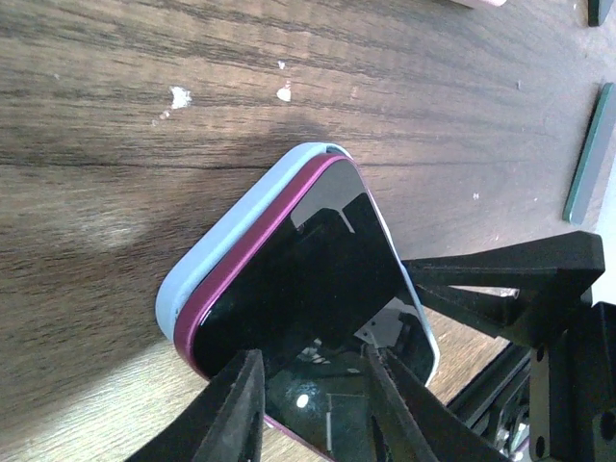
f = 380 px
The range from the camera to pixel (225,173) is 10.4 cm.
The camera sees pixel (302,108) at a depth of 11.8 cm.
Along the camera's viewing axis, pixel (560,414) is 14.4 cm out.
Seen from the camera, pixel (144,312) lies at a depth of 9.6 cm.
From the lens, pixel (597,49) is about 34.6 cm away.
